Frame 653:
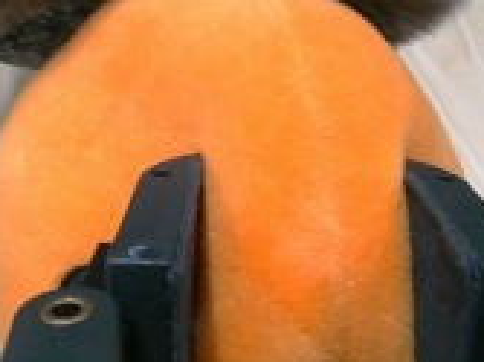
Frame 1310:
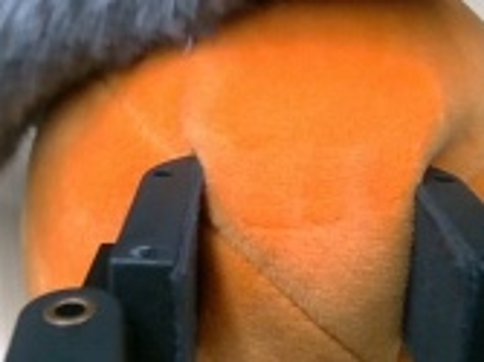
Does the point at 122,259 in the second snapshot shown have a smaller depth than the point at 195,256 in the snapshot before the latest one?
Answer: yes
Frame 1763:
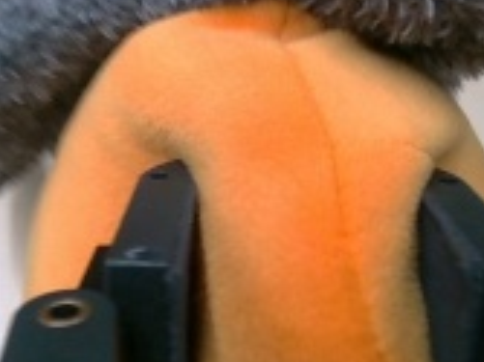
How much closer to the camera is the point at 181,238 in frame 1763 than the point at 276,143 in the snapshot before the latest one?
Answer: 32 millimeters
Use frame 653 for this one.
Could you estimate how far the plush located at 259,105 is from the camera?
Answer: 95 millimeters
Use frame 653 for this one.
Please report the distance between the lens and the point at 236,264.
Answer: 88 millimeters
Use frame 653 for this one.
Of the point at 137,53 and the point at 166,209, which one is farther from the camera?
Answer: the point at 137,53
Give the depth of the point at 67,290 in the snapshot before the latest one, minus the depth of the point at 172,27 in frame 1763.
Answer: -43 millimeters
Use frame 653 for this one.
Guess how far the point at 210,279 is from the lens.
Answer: 88 millimeters
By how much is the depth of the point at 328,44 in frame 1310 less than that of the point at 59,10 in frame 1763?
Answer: 33 millimeters
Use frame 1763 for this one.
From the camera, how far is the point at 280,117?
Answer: 109 millimeters
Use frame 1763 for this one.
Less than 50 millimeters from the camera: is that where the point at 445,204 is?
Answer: no
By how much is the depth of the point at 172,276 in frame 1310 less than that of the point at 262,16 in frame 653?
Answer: 49 millimeters
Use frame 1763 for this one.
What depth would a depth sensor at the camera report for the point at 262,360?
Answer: 79 millimeters
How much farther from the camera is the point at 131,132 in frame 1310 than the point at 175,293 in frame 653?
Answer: 47 millimeters
